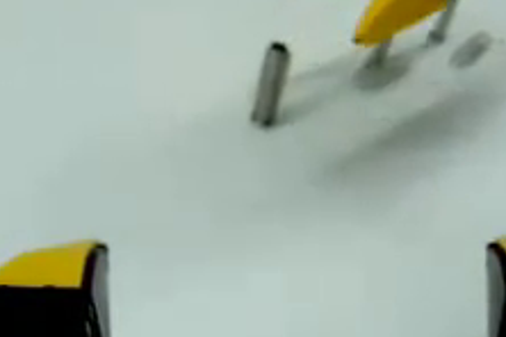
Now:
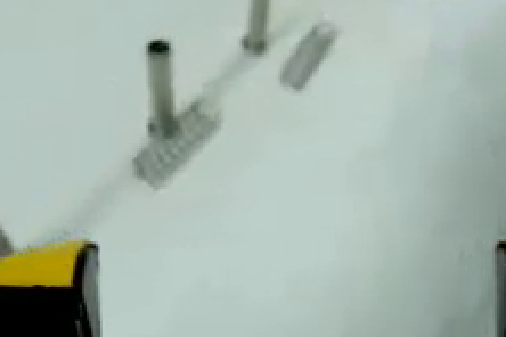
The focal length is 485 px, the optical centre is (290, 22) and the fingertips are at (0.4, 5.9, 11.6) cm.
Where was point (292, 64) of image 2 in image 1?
[459, 53]
